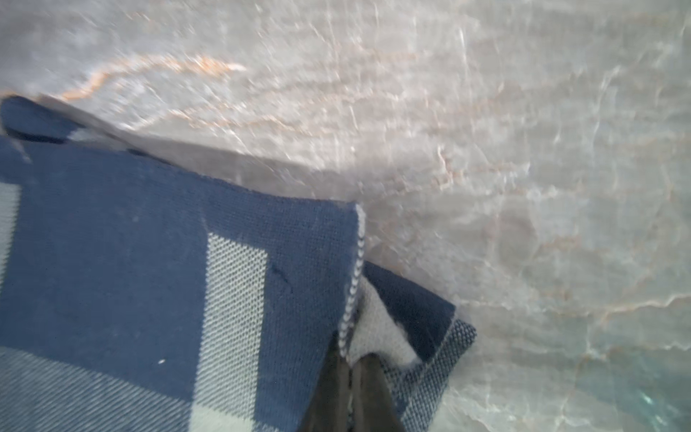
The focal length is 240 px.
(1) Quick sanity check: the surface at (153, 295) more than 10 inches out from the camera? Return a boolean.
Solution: False
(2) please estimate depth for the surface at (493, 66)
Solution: 5.4 inches.
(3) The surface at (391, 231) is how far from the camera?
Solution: 5.4 inches.
